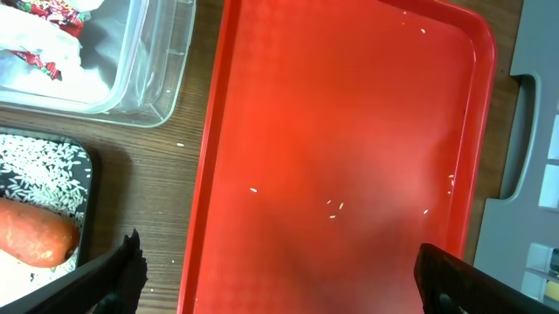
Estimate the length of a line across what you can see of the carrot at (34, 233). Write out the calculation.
Real span ≈ 4.0 cm
Opposite edges: (25, 262), (42, 209)
Span in pixels = √((42 − 25)² + (262 − 209)²) = 56 px
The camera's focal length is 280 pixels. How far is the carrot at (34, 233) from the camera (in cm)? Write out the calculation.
Depth = focal length × real span ÷ span in pixels = 280 × 4.0 ÷ 56 = 20.0 cm
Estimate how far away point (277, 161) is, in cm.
27.6
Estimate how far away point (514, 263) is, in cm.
30.2
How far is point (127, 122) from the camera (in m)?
0.242
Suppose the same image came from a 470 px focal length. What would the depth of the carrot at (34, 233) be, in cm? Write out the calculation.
Depth = focal length × real span ÷ span in pixels = 470 × 4.0 ÷ 56 = 33.6 cm
